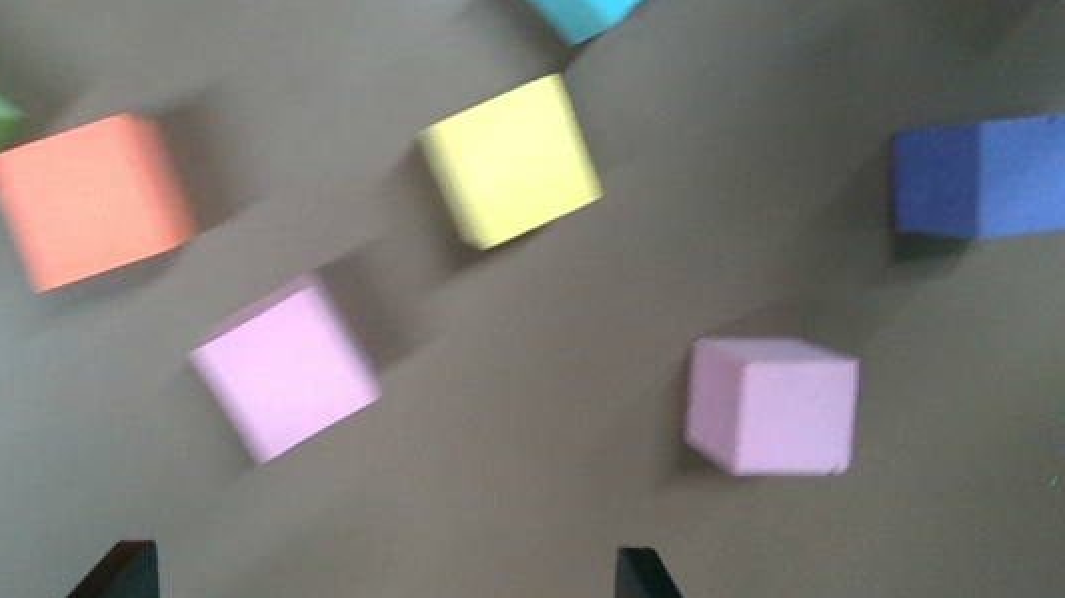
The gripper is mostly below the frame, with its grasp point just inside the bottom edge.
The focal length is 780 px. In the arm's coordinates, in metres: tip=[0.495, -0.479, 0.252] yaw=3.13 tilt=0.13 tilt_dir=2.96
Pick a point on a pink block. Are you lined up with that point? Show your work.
Pink block: pixel (771, 399)
Spot straight below the gripper: (360, 378)
Offset right in the picture ≈ 0.206 m
Offset up in the picture ≈ -0.020 m
Picture right, in the arm's axes = (cos(yaw), sin(yaw)) = (cos(3.13), sin(3.13)) = (-1.000, 0.012)
Picture up, in the arm's axes = (-sin(yaw), cos(yaw)) = (-0.012, -1.000)
Move = offset right * picture right + offset up * picture up = 0.206 * (-1.000, 0.012) + (-0.020) * (-0.012, -1.000) = (-0.206, 0.022) m
Goal = tip + move = (0.495, -0.479) + (-0.206, 0.022) = (0.289, -0.457) m
Distance to move = sqrt((-0.206)^2 + 0.022^2) = 0.207 m
Lined up (within 0.02 m)? 0.207 >= 0.02, so no
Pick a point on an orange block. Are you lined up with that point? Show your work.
Orange block: pixel (91, 199)
Spot straight below the gripper: (360, 378)
Offset right in the picture ≈ -0.116 m
Offset up in the picture ≈ 0.087 m
Picture right, in the arm's axes = (cos(yaw), sin(yaw)) = (cos(3.13), sin(3.13)) = (-1.000, 0.012)
Picture up, in the arm's axes = (-sin(yaw), cos(yaw)) = (-0.012, -1.000)
Move = offset right * picture right + offset up * picture up = -0.116 * (-1.000, 0.012) + 0.087 * (-0.012, -1.000) = (0.115, -0.088) m
Goal = tip + move = (0.495, -0.479) + (0.115, -0.088) = (0.610, -0.567) m
Distance to move = sqrt(0.115^2 + (-0.088)^2) = 0.145 m
Lined up (within 0.02 m)? 0.145 >= 0.02, so no
